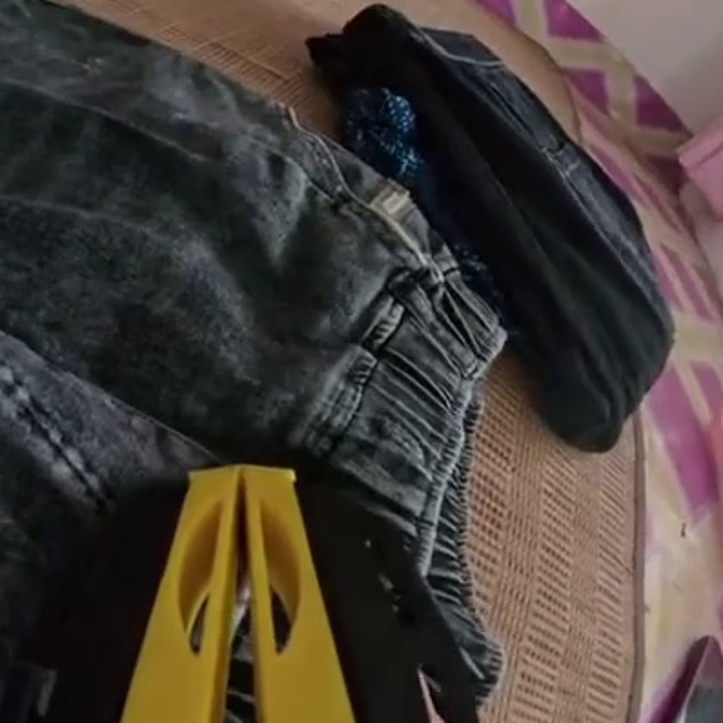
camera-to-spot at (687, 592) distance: 0.45 m.
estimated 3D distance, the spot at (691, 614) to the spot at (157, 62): 0.67 m.
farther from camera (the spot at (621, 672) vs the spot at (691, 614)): The spot at (691, 614).
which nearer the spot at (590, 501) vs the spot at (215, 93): The spot at (215, 93).
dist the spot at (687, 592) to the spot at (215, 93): 0.60 m.
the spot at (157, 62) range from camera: 0.34 m.
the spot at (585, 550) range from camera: 0.36 m.
